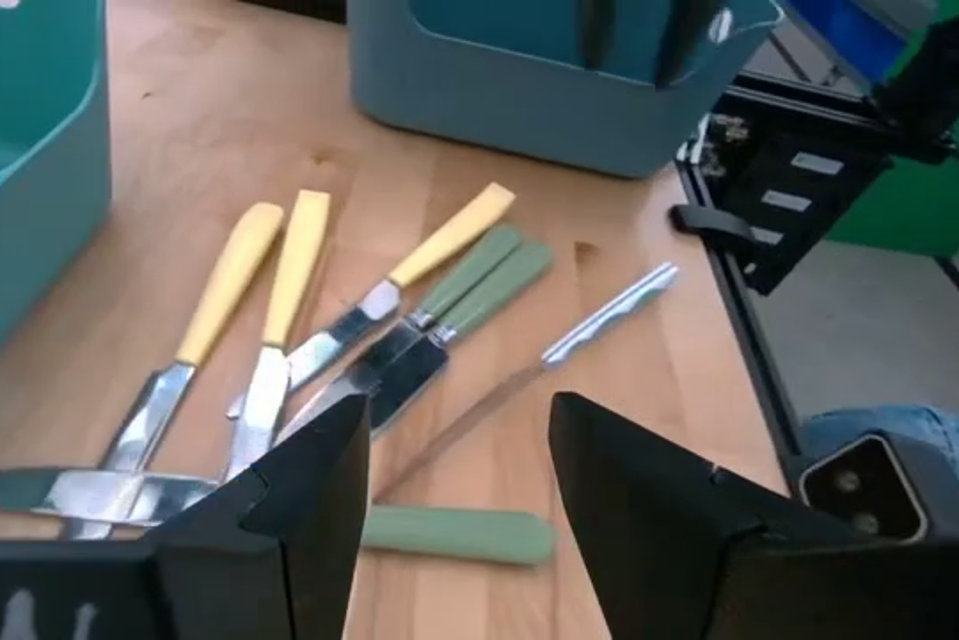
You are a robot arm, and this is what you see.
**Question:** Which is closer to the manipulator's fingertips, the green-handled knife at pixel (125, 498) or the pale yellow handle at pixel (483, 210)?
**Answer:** green-handled knife

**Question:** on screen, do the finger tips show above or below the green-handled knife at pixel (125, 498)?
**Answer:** above

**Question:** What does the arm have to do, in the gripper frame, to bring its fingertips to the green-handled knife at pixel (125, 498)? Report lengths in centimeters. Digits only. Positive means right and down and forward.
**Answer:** [-11.1, 7.3, 7.6]

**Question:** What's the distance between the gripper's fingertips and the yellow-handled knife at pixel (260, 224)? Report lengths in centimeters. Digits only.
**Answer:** 22.0

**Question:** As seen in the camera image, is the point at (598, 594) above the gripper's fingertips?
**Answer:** no

